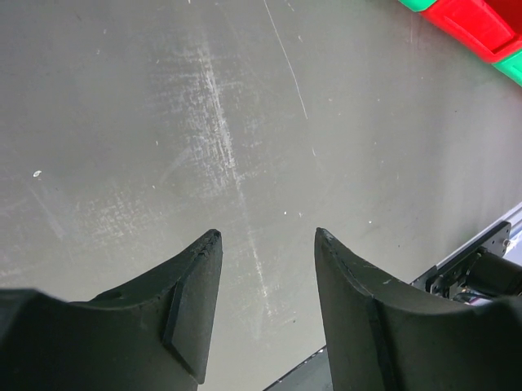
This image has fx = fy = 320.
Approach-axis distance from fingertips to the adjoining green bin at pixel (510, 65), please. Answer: Something like 0.206m.
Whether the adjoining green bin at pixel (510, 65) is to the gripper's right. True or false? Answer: True.
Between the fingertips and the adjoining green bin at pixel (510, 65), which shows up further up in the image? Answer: The adjoining green bin at pixel (510, 65) is further up in the image.
